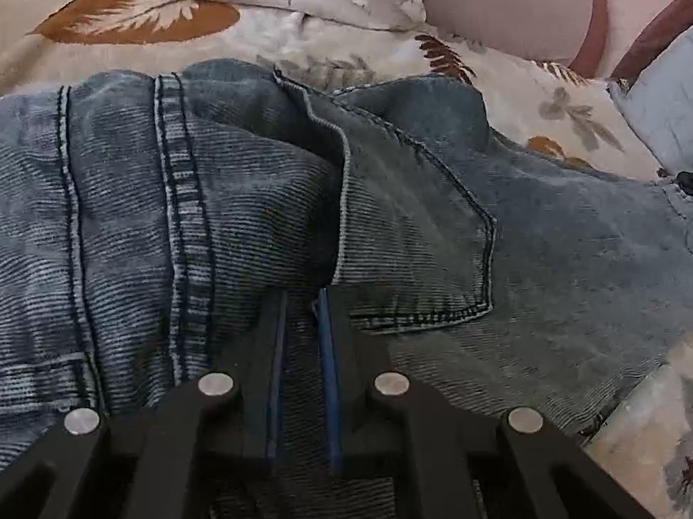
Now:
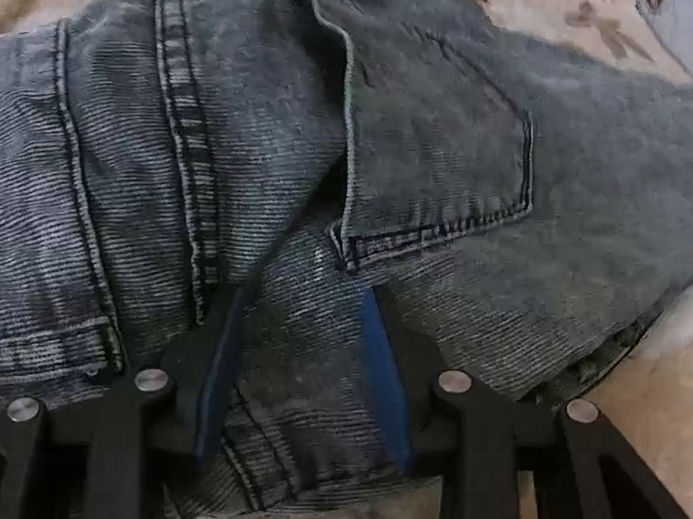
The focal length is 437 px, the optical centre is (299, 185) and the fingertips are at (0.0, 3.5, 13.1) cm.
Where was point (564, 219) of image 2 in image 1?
[522, 318]
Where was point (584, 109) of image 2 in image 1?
[547, 212]
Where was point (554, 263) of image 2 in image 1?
[511, 362]
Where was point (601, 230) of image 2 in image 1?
[557, 327]
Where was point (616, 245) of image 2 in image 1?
[572, 342]
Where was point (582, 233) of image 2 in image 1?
[539, 330]
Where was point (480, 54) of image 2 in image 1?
[454, 159]
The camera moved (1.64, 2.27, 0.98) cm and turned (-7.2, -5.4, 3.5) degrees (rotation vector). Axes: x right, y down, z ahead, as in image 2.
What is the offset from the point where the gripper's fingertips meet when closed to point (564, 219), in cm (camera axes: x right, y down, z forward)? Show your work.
Same point in image 1: (522, 318)
Lens distortion: too large to triangulate
Estimated depth ≈ 17.1 cm
Right of the camera ≈ 12.0 cm
Down from the camera ≈ 1.5 cm
Offset = (right, down, depth) - fingertips = (12.0, 1.5, 17.1) - (0.0, 3.5, 13.1) = (12.0, -2.0, 4.0) cm
Would closing now pinch that exact spot? no
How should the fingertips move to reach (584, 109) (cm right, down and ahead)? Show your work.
Same point in image 1: (547, 212)
Lens distortion: too large to triangulate
Estimated depth ≈ 21.7 cm
Right of the camera ≈ 17.0 cm
Down from the camera ≈ -4.6 cm
Offset = (right, down, depth) - fingertips = (17.0, -4.6, 21.7) - (0.0, 3.5, 13.1) = (17.0, -8.1, 8.6) cm
Would closing now pinch that exact spot? no
